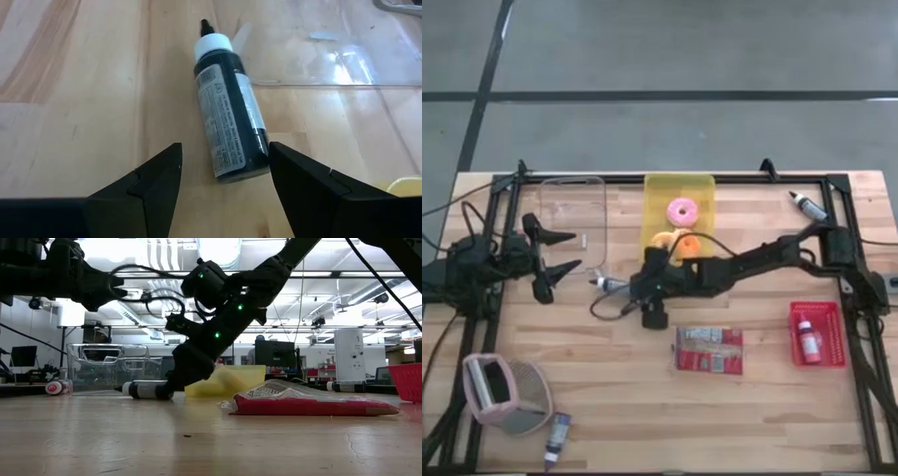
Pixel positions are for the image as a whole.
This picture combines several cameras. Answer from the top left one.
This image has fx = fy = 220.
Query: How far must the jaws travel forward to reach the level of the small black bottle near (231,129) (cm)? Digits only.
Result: 0.6
